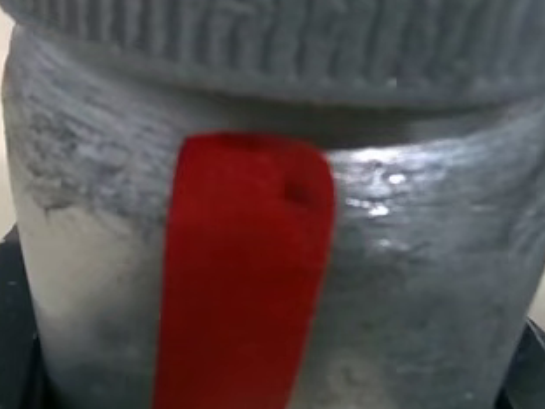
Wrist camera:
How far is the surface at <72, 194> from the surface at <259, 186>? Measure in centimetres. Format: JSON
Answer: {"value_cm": 1.5}
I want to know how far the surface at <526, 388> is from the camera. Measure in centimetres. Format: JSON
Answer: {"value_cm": 6.7}
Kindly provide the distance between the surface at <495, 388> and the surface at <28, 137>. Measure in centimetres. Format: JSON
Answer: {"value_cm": 4.7}
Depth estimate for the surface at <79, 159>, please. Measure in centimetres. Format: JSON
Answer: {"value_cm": 5.4}
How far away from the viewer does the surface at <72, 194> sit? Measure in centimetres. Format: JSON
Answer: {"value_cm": 5.5}
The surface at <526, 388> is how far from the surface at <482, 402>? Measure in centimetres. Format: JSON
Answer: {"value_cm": 0.6}
